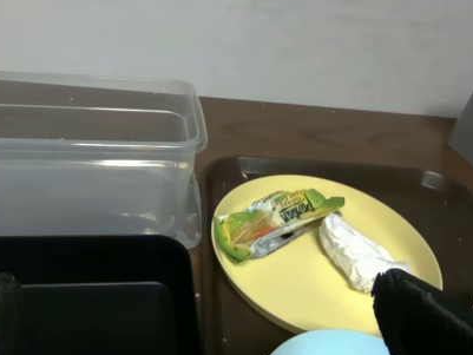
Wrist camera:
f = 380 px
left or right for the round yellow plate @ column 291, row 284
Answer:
The answer is right.
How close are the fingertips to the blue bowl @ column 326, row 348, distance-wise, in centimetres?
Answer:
16.1 cm in a straight line.
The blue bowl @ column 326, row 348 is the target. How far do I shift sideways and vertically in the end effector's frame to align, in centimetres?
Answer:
The in-plane displacement from the gripper axis to the blue bowl @ column 326, row 348 amounts to 7.4 cm right and 12.1 cm down.
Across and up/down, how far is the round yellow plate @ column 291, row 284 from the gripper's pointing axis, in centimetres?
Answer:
Move the gripper 7.5 cm right and 15.1 cm down.
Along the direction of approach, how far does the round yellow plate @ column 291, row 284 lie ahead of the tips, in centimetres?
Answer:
I'd say 15.5 cm.
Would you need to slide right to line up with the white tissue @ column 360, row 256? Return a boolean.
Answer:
True
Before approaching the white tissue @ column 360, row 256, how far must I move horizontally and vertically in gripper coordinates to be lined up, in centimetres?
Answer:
The in-plane displacement from the gripper axis to the white tissue @ column 360, row 256 amounts to 12.9 cm right and 13.0 cm down.
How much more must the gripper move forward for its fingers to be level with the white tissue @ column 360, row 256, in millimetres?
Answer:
164 mm forward.
